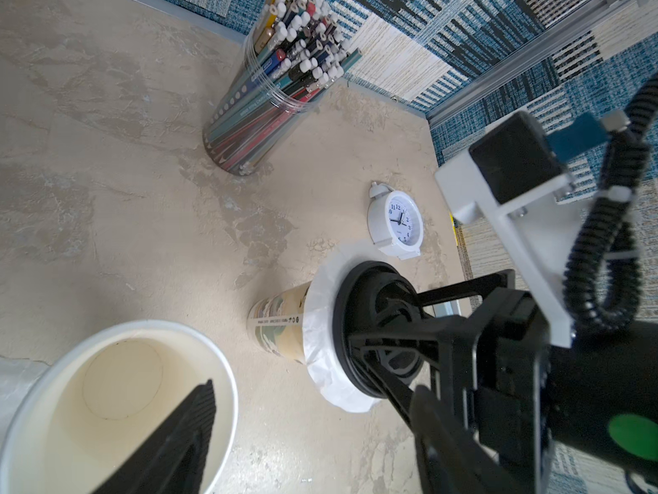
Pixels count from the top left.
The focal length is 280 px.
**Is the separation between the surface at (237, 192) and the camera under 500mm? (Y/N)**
Y.

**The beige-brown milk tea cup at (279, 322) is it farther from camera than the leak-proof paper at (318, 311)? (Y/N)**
Y.

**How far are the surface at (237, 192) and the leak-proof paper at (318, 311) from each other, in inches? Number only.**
8.7

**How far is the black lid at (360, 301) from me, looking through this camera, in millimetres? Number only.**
201

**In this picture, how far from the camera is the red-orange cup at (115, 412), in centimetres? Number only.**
23.9

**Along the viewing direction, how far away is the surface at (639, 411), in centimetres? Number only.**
11.0

